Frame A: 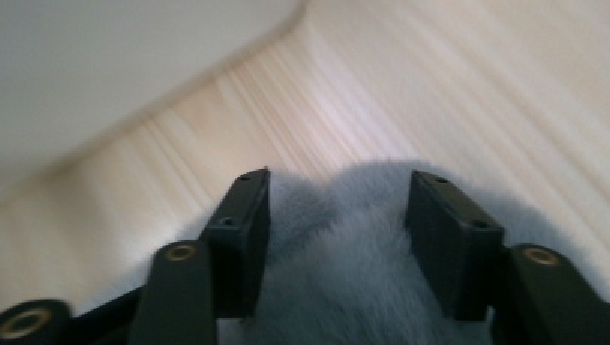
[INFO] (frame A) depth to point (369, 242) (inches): 4.9
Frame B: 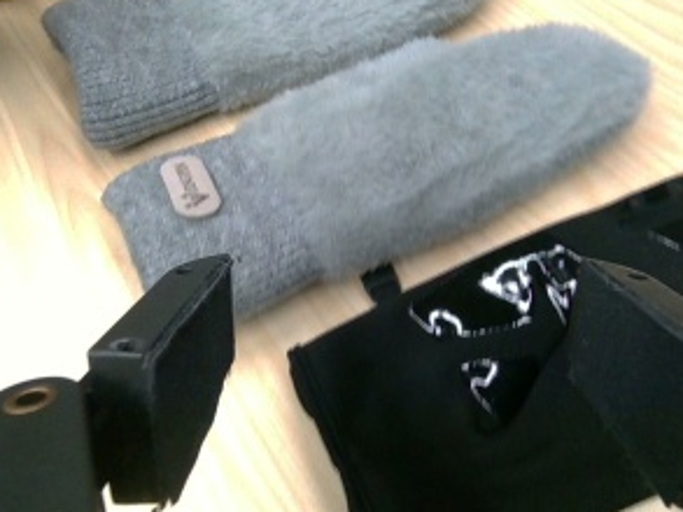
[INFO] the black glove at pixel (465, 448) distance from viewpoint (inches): 6.3
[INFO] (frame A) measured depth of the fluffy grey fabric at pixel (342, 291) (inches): 4.6
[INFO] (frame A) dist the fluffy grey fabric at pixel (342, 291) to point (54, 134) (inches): 5.4
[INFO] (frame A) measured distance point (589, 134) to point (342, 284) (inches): 5.4
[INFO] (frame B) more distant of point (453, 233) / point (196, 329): point (453, 233)
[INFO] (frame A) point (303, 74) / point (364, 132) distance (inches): 1.7
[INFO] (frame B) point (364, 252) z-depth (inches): 7.2
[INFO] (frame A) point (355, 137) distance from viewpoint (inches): 6.1
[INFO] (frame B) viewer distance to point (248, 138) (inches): 8.3
